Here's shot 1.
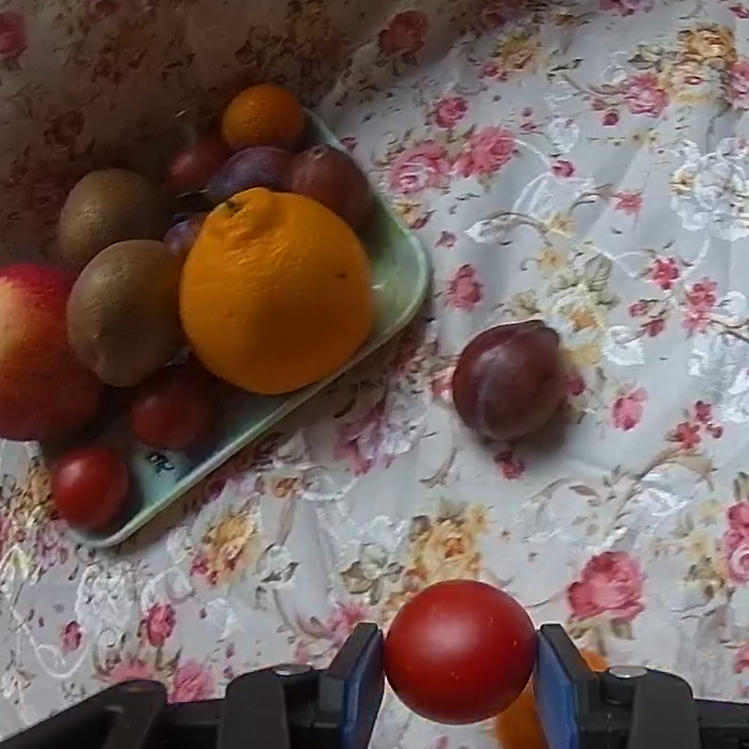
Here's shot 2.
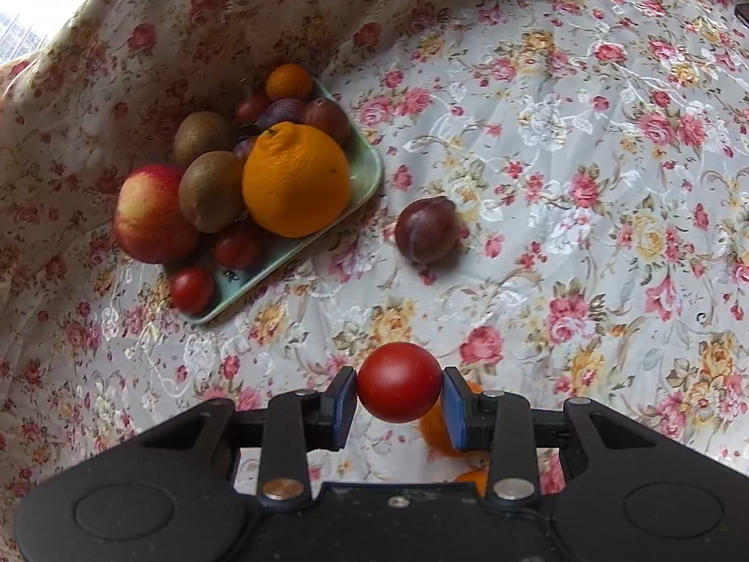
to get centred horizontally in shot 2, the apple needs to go right.
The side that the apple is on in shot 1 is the left.
